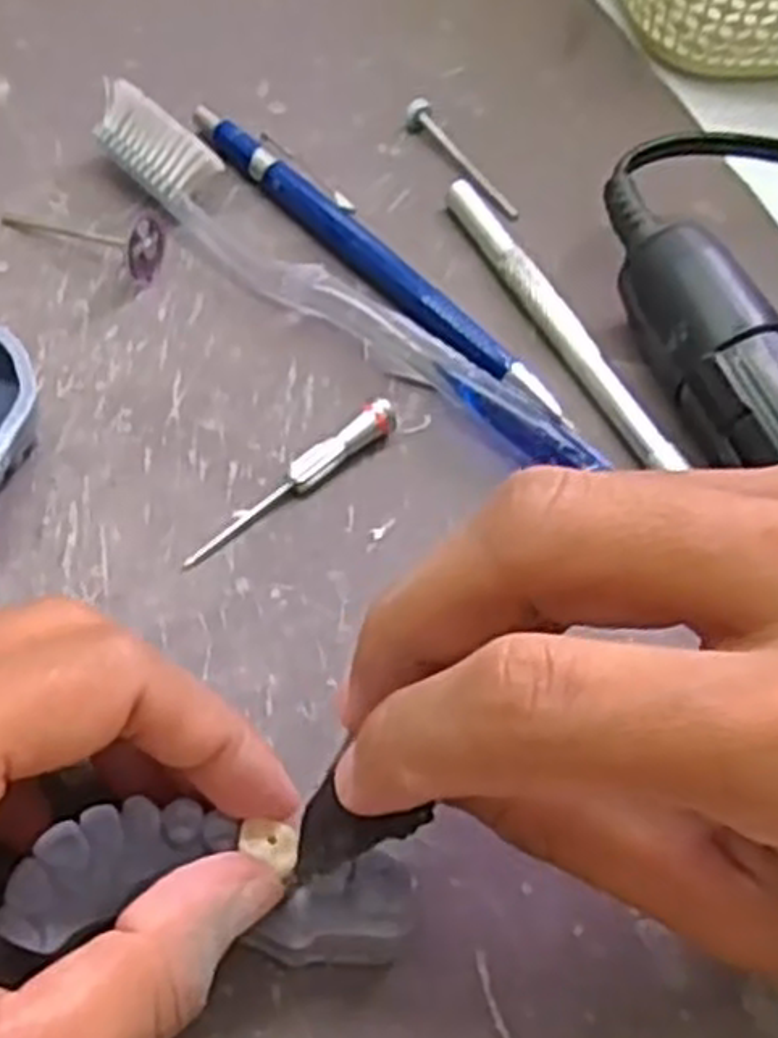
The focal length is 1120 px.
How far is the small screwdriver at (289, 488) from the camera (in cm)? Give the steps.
Edges: (182, 566), (395, 409)
Physical size parallel to the image plane ≈ 6.0 cm
Size in the image = √((395 − 182)² + (566 − 409)²) = 265 px
Distance from the camera = focal length × physical size / size in the image = 1120 × 6.0 / 265 = 25.4 cm
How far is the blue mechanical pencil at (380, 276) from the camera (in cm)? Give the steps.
Edges: (195, 107), (561, 417)
Physical size parallel to the image plane ≈ 12.3 cm
Size in the image = √((561 − 195)² + (417 − 107)²) = 480 px
Distance from the camera = focal length × physical size / size in the image = 1120 × 12.3 / 480 = 28.7 cm
